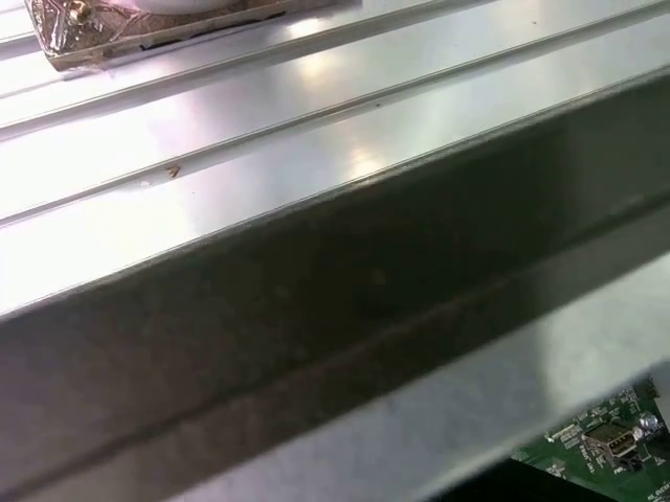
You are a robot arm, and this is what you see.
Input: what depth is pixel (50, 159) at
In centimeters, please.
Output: about 18.2 centimeters
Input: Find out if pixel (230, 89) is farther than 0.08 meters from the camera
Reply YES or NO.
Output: YES
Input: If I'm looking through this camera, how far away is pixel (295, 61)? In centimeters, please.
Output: about 20.6 centimeters
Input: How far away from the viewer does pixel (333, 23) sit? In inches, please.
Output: about 8.3 inches
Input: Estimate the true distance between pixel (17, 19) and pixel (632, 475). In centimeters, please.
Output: about 35.2 centimeters
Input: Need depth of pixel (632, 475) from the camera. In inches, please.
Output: about 7.5 inches
